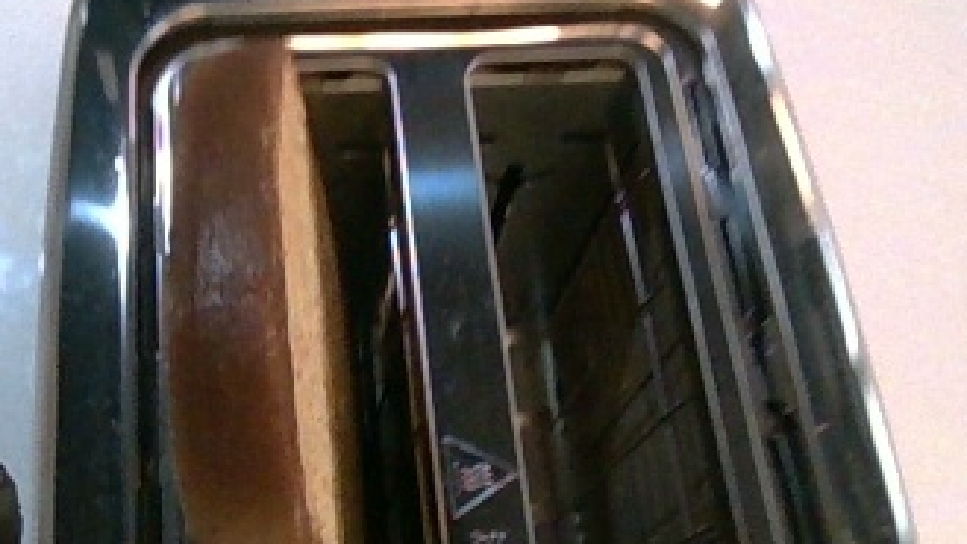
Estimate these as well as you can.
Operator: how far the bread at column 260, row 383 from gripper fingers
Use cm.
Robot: roughly 6.8 centimeters
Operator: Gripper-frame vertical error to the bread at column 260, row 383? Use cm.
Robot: down by 2.8 centimeters
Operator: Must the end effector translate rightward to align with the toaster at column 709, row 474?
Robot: yep
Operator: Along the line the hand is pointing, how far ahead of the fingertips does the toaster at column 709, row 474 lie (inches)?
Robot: roughly 3.9 inches
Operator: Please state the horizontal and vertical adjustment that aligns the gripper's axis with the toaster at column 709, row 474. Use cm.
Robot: right by 5.2 centimeters, down by 8.1 centimeters
